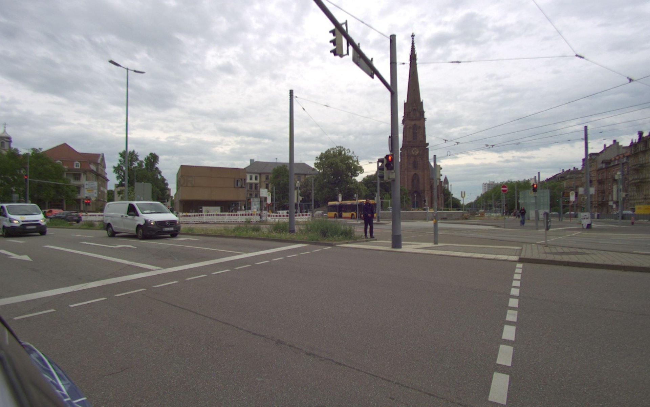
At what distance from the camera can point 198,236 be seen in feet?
55.8

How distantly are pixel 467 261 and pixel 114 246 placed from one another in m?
12.9

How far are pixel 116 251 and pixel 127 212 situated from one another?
5900mm

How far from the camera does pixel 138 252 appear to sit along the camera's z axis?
37.5 feet

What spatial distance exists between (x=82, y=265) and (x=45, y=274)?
4.33 ft

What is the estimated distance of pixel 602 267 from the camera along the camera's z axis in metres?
7.19

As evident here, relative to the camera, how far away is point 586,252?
28.3 feet

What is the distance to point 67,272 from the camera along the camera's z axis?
7867 mm

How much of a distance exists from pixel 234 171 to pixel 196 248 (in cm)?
3931

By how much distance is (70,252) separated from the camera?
11.6m

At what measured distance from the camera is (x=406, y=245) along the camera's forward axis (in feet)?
38.6

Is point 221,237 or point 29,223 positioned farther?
point 29,223

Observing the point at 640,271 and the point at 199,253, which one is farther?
the point at 199,253

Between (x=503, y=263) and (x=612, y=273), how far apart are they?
195 centimetres

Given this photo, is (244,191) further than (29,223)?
Yes

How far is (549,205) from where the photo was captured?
46.7 metres

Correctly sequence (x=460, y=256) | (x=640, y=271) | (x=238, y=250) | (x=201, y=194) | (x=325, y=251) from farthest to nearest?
(x=201, y=194) → (x=238, y=250) → (x=325, y=251) → (x=460, y=256) → (x=640, y=271)

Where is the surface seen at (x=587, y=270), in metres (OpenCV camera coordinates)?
(5.48, 1.36, 6.92)

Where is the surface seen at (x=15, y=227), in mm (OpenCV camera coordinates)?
(-17923, 1427, 19863)

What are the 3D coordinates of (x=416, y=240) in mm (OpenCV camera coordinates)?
(4250, 1648, 14920)

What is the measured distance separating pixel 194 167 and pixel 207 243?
3714cm

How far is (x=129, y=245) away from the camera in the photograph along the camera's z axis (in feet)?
44.9

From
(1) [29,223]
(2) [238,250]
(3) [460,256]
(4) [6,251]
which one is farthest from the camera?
(1) [29,223]
